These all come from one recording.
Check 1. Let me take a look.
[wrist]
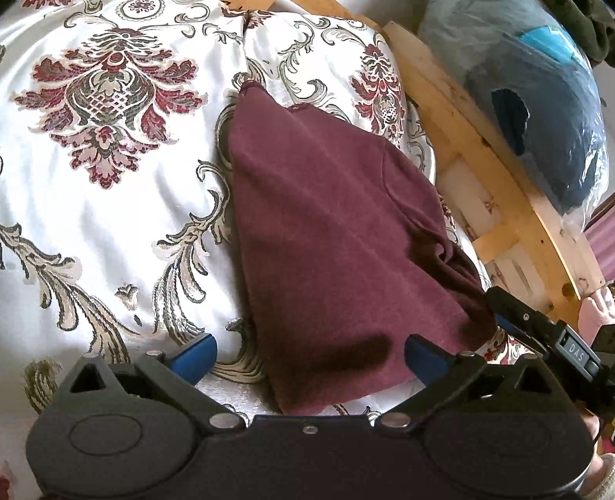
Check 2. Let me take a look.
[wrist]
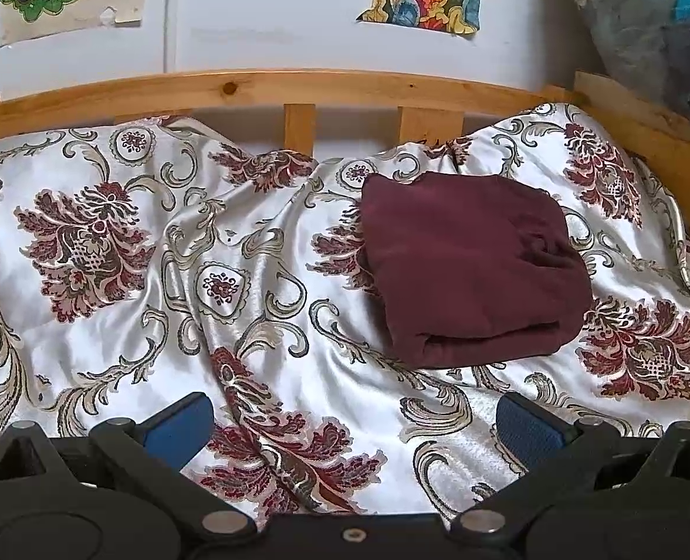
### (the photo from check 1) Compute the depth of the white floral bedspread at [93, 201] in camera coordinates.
The depth of the white floral bedspread at [93, 201] is 14.0 centimeters.

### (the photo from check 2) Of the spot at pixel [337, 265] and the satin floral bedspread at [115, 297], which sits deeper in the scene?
Looking at the spot at pixel [337, 265] and the satin floral bedspread at [115, 297], the one further back is the spot at pixel [337, 265].

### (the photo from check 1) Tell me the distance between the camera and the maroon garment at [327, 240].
The depth of the maroon garment at [327, 240] is 17.2 centimeters.

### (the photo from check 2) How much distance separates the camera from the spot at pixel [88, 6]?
Seen from the camera, the spot at pixel [88, 6] lies at a depth of 48.1 centimeters.

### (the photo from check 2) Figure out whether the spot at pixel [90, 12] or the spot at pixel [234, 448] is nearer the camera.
The nearer to the camera, of the spot at pixel [234, 448] and the spot at pixel [90, 12], is the spot at pixel [234, 448].

